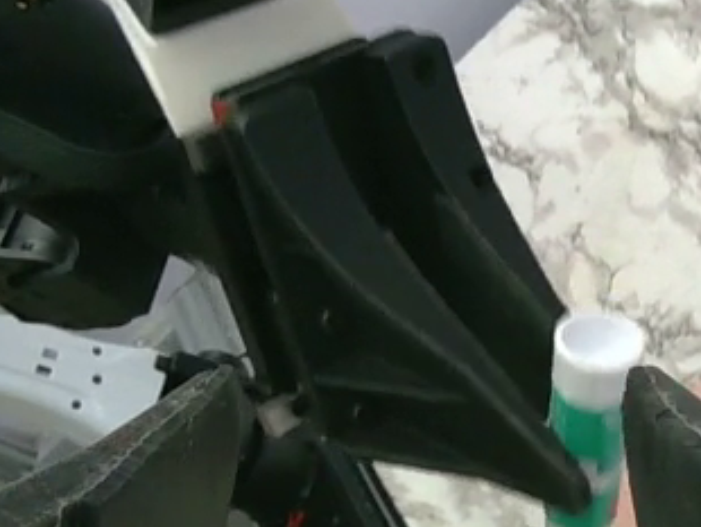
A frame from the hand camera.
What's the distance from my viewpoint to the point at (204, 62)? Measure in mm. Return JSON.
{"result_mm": 226}
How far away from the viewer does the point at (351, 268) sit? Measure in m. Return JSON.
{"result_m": 0.211}
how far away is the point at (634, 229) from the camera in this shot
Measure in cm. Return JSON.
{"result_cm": 58.0}
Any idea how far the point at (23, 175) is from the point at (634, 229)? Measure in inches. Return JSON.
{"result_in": 16.0}
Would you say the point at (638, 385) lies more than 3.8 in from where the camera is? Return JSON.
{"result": true}
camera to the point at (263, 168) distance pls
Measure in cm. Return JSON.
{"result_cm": 20.8}
